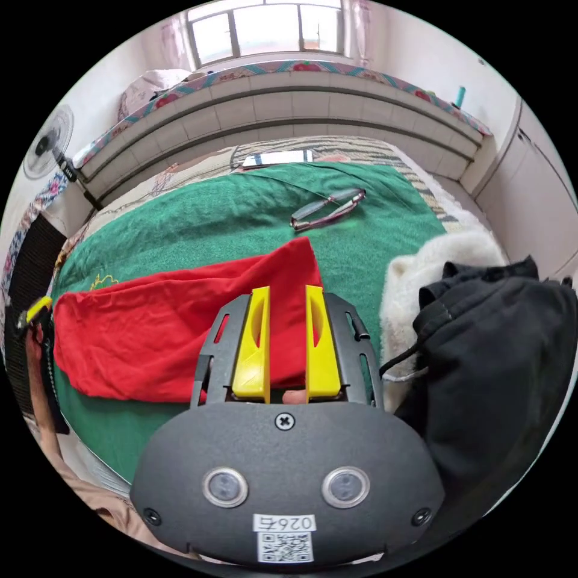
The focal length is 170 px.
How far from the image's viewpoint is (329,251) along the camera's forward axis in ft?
0.804

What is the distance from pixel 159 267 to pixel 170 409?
0.240 metres

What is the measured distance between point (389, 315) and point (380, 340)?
0.056 m

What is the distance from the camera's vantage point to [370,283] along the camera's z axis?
0.219m

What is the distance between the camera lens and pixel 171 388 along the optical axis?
164mm

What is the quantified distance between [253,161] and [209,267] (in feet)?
1.060

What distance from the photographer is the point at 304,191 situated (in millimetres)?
282

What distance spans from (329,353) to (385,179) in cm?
38.9

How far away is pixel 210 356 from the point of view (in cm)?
7.1

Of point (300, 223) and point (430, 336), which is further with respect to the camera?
point (300, 223)

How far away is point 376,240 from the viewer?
0.245 m

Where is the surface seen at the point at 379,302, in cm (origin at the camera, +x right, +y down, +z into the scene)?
(11.8, 1.4, 20.9)

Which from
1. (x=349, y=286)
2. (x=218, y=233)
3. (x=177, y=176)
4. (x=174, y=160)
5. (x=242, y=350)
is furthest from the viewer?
(x=174, y=160)

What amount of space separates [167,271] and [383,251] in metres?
0.363

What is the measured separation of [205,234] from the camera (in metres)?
0.279

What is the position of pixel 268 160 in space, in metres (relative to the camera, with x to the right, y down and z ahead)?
(-0.057, -0.329, 0.348)

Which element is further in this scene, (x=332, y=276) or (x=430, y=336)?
(x=332, y=276)

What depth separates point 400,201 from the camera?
27.0 centimetres

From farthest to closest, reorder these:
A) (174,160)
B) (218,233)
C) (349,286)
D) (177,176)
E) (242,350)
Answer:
(174,160) → (177,176) → (218,233) → (349,286) → (242,350)

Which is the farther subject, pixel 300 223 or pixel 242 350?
pixel 300 223

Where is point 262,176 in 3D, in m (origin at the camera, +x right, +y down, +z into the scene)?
(-0.060, -0.241, 0.302)

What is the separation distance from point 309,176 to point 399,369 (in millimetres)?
356

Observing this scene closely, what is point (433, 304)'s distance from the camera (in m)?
0.095
